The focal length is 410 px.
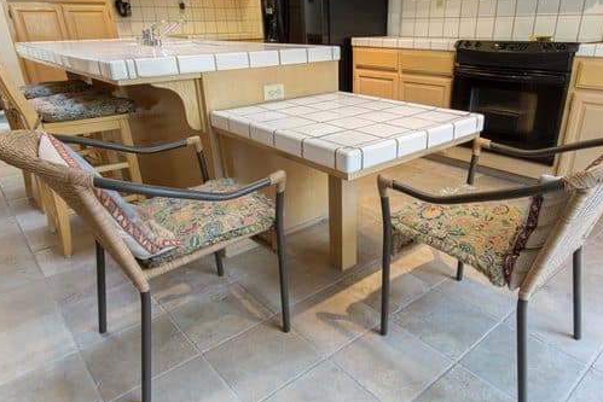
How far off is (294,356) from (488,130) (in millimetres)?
2227

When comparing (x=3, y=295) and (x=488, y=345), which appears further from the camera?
(x=3, y=295)

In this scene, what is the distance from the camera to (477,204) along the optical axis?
55.5 inches

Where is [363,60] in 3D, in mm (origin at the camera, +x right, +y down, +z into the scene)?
(532, -1196, 3491)

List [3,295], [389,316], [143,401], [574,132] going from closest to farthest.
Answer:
[143,401] → [389,316] → [3,295] → [574,132]

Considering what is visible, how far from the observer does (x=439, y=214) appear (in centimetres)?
134

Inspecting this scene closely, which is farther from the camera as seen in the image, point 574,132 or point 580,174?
point 574,132

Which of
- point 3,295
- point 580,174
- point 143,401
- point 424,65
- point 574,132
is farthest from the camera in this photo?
point 424,65

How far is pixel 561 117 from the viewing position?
7.86ft

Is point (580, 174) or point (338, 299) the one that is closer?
point (580, 174)

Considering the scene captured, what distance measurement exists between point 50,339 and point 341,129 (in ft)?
4.17

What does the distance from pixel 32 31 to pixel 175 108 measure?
2.76 meters

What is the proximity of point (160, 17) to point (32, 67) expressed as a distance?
1.37m

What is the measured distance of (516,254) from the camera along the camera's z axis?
1.03m

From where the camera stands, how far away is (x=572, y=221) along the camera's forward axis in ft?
2.80

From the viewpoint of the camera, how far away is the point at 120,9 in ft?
14.3

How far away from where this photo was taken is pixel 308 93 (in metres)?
1.99

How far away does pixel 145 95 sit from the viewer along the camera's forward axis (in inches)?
89.9

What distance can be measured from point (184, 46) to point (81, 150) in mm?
851

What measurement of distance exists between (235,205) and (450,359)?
88 cm

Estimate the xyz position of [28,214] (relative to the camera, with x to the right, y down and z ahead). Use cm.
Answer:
(-159, 8, 256)

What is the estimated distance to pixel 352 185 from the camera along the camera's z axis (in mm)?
1737

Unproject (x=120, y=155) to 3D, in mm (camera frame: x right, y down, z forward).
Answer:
(-1032, -263, 2461)
